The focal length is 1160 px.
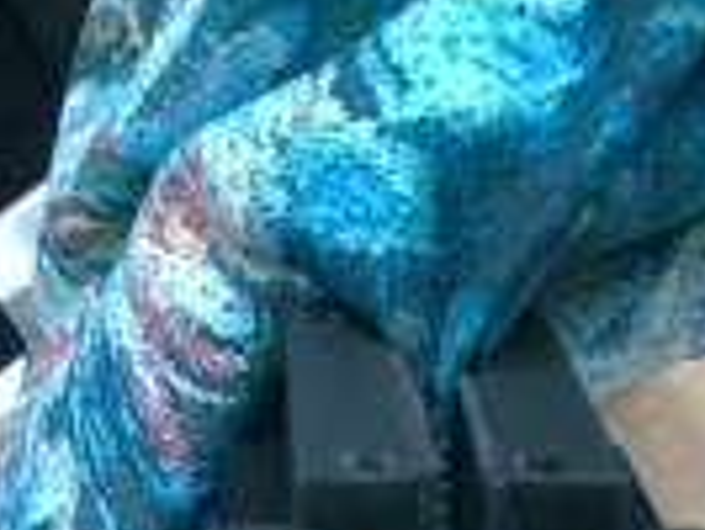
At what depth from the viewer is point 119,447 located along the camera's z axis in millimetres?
119

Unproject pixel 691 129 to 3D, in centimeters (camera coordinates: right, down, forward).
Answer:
(3.0, -1.2, 10.4)

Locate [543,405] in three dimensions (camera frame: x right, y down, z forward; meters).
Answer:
(0.014, 0.011, 0.087)

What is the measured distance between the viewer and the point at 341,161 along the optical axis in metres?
0.097

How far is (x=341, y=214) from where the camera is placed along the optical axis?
0.313 feet

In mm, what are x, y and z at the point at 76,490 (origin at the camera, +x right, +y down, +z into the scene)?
(-31, 25, 127)

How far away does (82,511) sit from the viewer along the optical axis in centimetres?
12.7

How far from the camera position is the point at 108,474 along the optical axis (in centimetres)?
12.1

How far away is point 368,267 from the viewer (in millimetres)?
94

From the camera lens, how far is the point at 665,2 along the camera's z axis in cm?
9.5

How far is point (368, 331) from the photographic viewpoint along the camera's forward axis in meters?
0.096

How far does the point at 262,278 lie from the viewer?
0.102 meters
